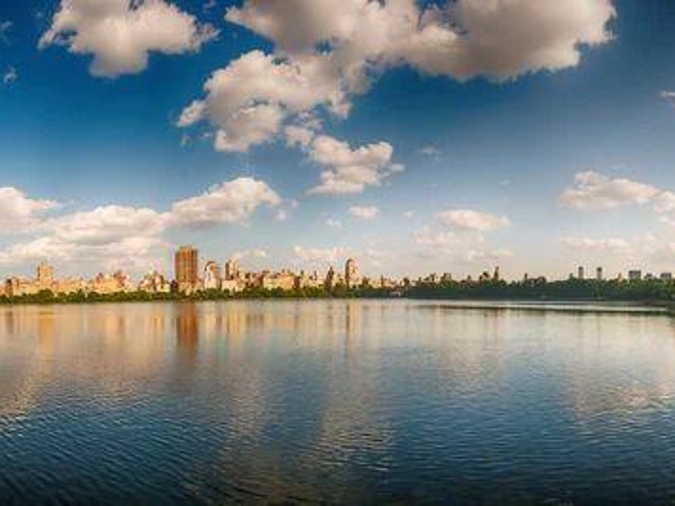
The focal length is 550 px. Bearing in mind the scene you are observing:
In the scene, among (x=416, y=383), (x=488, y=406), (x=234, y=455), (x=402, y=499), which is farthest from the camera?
(x=416, y=383)

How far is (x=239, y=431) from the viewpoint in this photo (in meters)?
33.3

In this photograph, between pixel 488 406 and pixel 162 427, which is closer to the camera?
pixel 162 427

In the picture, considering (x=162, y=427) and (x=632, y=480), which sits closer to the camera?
(x=632, y=480)

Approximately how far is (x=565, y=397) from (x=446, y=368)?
47.9 ft

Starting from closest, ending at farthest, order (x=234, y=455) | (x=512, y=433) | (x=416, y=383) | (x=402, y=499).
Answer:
(x=402, y=499)
(x=234, y=455)
(x=512, y=433)
(x=416, y=383)

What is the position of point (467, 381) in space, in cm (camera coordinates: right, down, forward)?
(1146, 1167, 5181)

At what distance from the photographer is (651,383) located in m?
53.1

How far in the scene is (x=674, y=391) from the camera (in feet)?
163

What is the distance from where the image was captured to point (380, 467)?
91.4ft

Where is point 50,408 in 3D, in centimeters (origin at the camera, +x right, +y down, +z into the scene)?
(-2121, 1147, 3791)

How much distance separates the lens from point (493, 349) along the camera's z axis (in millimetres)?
77208

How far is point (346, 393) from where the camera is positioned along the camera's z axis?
149ft

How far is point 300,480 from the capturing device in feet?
84.1

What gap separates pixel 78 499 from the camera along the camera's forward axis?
22.6 m

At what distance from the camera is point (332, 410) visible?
39377 mm

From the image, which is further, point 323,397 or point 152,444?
point 323,397

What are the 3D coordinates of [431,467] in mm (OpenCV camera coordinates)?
(4547, 10749, 28424)

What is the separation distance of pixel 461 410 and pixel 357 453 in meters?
13.3

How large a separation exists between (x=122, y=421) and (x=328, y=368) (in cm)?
2681

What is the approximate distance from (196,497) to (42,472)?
8583 millimetres

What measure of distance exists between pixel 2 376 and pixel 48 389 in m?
10.4

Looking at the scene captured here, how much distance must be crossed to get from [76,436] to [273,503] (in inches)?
602
